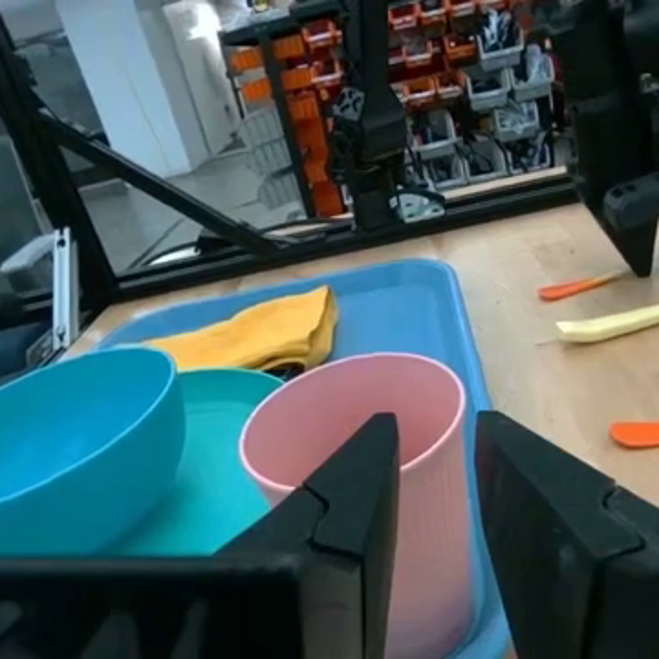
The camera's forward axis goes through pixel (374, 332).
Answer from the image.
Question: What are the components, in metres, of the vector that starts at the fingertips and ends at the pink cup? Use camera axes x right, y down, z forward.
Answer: (-0.035, 0.014, 0.126)

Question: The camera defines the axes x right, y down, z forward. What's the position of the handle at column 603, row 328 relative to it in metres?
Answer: (0.157, -0.003, 0.407)

